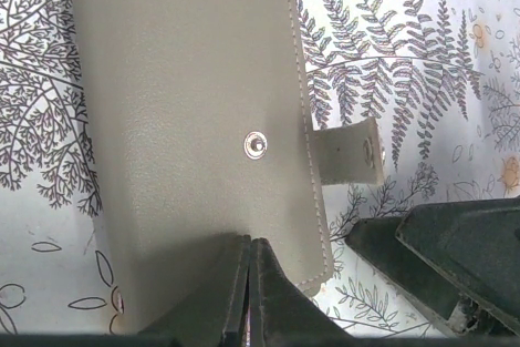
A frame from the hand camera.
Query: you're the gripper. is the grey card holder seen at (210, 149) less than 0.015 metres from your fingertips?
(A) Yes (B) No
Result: B
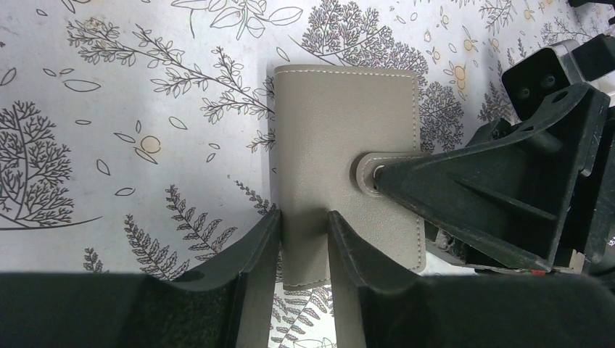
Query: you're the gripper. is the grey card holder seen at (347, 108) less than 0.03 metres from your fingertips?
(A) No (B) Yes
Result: A
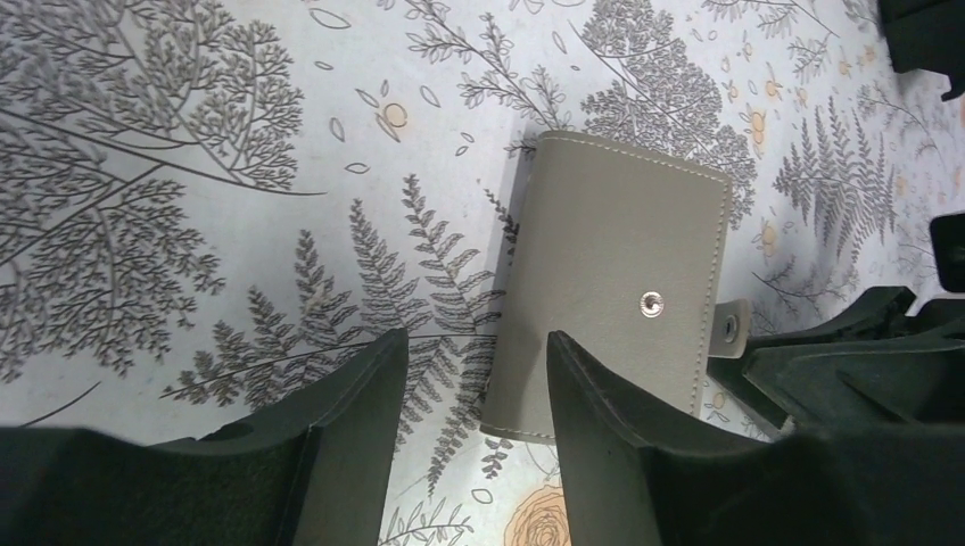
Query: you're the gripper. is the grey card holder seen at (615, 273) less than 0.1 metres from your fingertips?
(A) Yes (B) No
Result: A
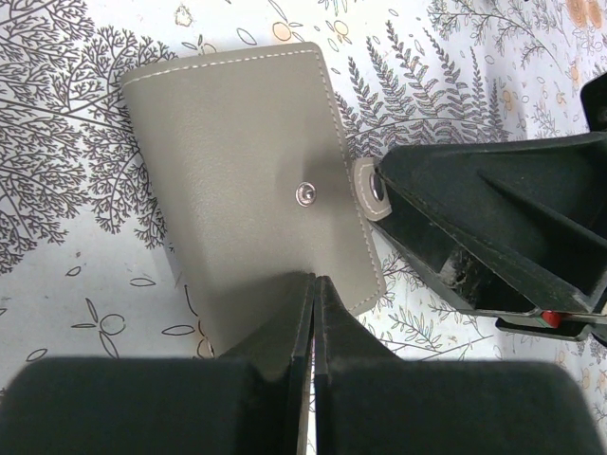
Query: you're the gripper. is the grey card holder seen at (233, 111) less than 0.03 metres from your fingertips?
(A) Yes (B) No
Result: B
